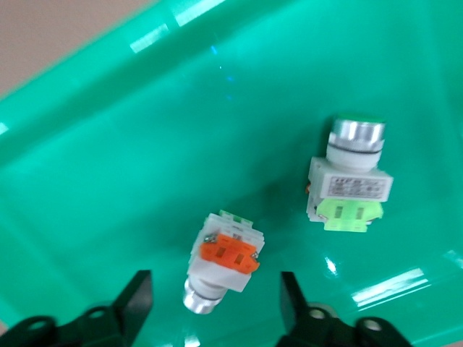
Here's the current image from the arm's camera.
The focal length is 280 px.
Say whether the orange-block switch seen at 223,256 is less than 0.3 in from the pincer tips.
Answer: No
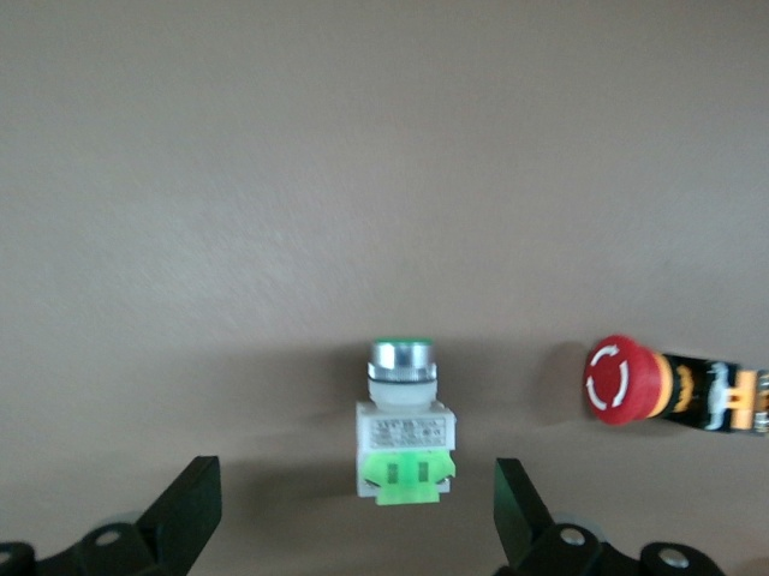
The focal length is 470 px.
Say whether the red cap seen at 655,390 is less than 2 in from the pincer tips.
Answer: No
